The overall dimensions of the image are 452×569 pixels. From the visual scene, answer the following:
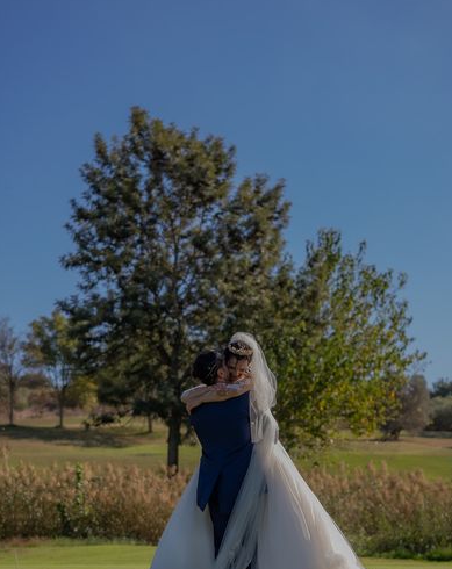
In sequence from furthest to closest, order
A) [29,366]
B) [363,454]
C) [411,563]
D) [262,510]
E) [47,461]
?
[29,366] > [363,454] > [47,461] > [411,563] > [262,510]

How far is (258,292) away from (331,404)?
4.68 meters

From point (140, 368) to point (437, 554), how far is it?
51.5 ft

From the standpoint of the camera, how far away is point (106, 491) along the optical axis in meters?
19.7

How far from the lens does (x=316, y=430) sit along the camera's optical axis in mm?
30730

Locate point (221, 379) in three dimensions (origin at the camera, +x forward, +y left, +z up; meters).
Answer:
(7.38, 0.04, -0.77)

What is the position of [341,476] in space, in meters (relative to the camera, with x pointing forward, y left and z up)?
(21.17, -2.67, -4.47)

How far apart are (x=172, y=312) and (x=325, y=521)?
73.4ft

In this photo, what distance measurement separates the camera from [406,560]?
15656 mm

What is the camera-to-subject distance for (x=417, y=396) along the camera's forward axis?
194 ft

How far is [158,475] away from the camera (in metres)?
21.4

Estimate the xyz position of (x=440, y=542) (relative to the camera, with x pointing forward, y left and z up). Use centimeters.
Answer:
(1649, -390, -469)

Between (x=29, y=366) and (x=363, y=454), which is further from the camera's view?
(x=29, y=366)

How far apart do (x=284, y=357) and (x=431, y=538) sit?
13491 mm

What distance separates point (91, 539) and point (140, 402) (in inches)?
403

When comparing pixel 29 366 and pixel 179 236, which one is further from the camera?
pixel 29 366

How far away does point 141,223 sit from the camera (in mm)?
30270

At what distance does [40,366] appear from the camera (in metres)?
60.0

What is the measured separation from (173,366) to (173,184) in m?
6.20

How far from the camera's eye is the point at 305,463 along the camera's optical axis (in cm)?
3150

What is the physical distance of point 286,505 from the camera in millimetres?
7245

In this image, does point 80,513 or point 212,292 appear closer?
point 80,513

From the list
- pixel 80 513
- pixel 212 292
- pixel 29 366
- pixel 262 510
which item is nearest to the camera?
pixel 262 510
